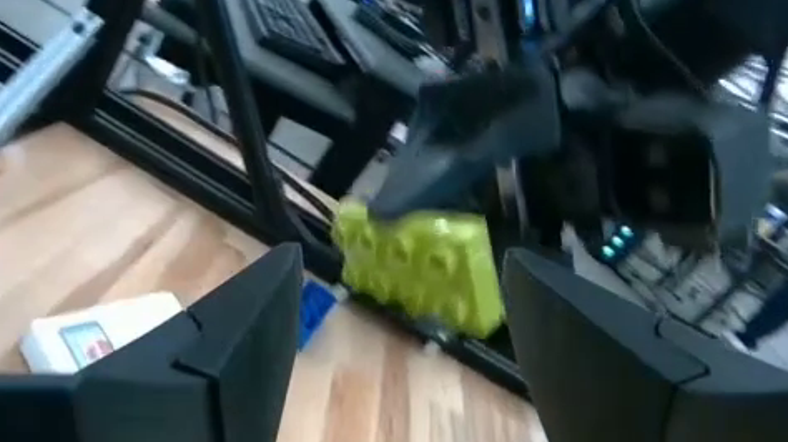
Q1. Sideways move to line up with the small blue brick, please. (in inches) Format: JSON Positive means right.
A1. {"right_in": -1.6}

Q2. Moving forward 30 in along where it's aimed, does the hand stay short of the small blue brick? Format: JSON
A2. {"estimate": false}

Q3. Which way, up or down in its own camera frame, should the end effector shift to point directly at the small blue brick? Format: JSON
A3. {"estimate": "down"}

